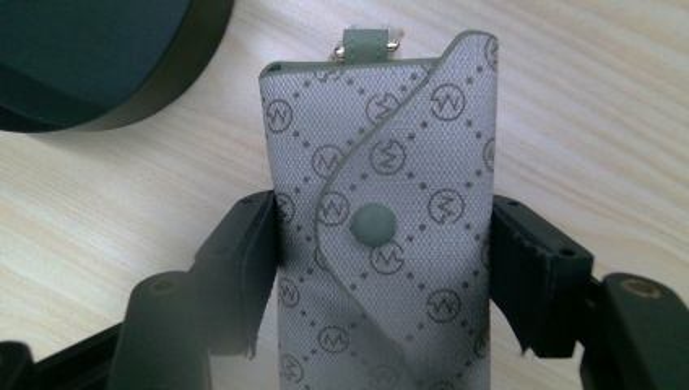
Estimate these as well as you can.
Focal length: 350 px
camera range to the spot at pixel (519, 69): 0.14 m
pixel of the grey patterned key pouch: (382, 147)
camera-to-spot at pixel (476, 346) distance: 0.09 m
